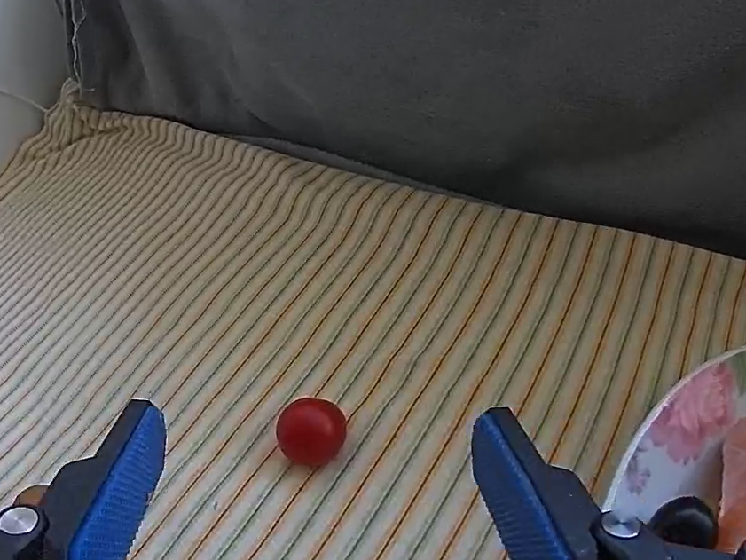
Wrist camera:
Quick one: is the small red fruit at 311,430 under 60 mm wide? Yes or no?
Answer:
yes
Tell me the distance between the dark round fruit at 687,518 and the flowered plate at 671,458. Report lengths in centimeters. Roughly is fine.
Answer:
3
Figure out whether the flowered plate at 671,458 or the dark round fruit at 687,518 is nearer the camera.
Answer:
dark round fruit
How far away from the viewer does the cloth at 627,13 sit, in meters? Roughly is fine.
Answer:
0.16
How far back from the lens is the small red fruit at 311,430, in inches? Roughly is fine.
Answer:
7
